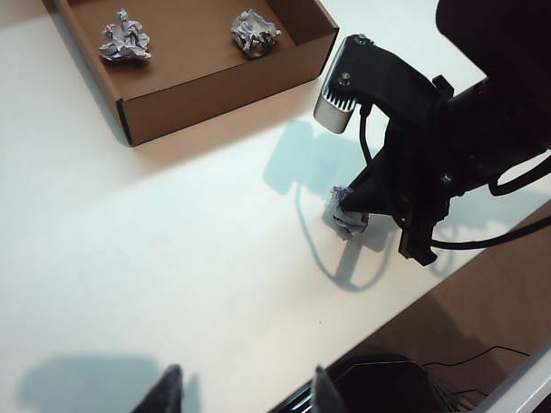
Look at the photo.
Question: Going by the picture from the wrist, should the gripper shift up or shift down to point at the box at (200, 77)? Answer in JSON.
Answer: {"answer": "up"}

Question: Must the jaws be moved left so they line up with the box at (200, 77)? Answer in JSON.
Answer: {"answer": true}

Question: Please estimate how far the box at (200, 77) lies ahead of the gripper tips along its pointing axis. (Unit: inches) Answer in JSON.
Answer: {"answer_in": 10.8}

